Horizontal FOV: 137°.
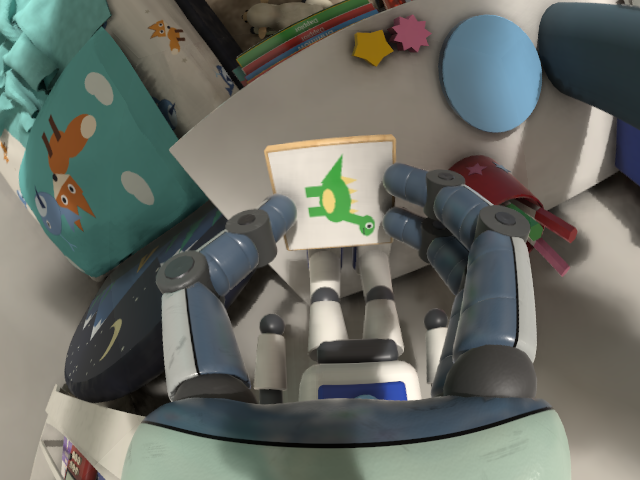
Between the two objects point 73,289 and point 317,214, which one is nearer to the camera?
point 317,214

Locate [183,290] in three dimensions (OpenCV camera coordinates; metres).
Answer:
(-0.041, 0.015, 0.073)

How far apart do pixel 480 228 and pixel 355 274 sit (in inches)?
11.33

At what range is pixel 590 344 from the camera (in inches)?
6.19

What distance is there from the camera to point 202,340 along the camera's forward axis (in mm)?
59

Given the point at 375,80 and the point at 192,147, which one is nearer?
the point at 375,80

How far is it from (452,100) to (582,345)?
0.278 metres

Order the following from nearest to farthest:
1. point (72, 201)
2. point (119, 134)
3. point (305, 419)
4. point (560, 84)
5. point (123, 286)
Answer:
1. point (305, 419)
2. point (560, 84)
3. point (119, 134)
4. point (72, 201)
5. point (123, 286)

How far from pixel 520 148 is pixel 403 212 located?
233mm

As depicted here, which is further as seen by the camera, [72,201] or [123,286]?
[123,286]

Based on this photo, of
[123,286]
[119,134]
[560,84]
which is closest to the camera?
[560,84]

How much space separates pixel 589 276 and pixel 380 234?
0.961ft

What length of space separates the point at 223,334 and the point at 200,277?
0.95 inches

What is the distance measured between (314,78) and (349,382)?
0.791ft

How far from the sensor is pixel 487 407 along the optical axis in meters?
0.028

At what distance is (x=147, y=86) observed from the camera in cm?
42.4

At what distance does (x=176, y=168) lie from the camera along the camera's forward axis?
46.4 centimetres

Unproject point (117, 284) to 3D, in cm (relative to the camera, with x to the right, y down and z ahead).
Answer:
(-63.8, 14.0, 67.0)

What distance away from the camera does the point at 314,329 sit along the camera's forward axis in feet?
0.700

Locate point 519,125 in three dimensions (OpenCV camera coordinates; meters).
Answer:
(0.214, -0.123, 0.213)

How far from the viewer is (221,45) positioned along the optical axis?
0.492m

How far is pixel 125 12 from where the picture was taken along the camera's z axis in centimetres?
30.6

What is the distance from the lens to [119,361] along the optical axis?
0.999 ft
